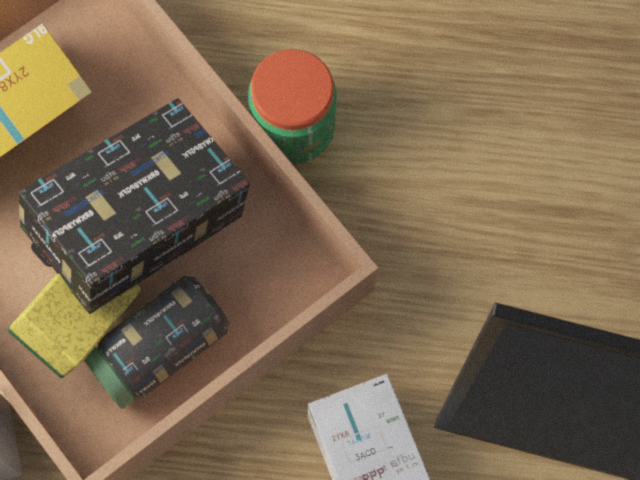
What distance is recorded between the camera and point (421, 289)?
129.9 cm

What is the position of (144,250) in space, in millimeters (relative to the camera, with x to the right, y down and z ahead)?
(-138, 8, 1175)

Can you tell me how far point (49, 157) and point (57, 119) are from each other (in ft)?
0.119

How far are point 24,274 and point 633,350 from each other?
2.119 feet

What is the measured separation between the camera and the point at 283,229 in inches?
51.56

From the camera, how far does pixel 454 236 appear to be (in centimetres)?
131.3

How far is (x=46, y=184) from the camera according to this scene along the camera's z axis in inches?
46.71

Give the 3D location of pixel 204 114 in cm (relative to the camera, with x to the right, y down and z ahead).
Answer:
(-10.3, -11.2, 133.9)

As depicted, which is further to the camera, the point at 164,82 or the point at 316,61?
the point at 164,82

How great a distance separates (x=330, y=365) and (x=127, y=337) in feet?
0.584

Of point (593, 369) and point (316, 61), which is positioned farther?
point (316, 61)

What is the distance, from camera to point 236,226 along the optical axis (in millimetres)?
1310

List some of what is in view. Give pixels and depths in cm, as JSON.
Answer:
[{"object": "sponge", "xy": [65, 325], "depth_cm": 119.9}]

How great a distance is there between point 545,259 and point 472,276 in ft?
0.217

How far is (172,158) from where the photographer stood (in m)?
1.216

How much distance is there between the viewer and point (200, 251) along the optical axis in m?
1.303

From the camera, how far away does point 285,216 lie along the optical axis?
131.3 centimetres

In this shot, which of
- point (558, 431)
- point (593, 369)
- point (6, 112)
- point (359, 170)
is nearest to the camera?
point (593, 369)
